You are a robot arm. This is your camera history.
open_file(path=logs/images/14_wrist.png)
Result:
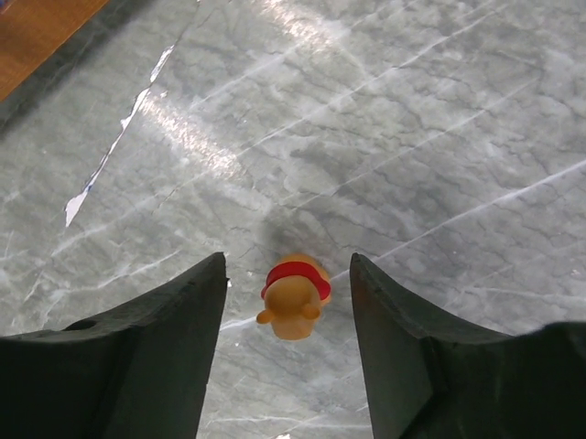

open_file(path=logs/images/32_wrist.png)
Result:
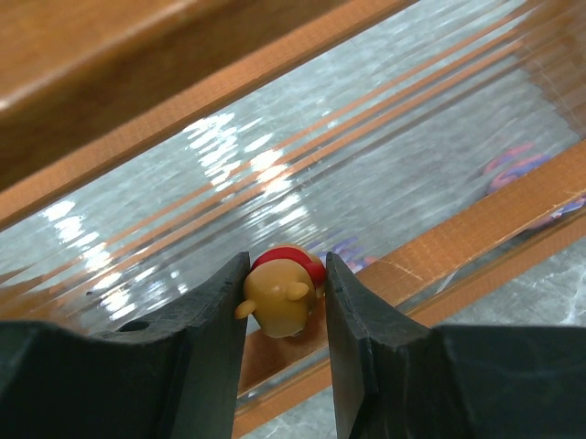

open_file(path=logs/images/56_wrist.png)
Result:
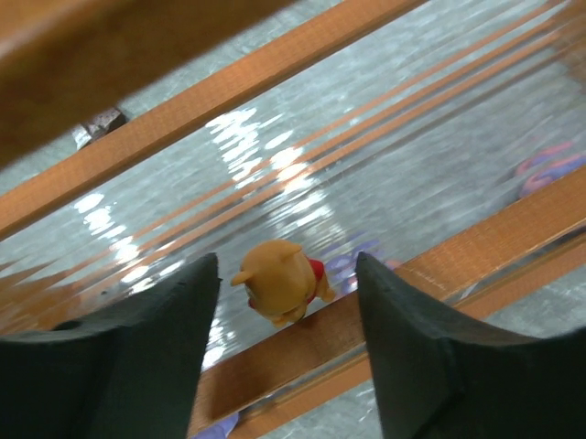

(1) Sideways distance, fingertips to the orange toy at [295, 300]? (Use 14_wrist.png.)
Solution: right 0.4 cm
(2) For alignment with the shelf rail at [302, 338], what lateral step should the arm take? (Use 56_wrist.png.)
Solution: right 0.7 cm
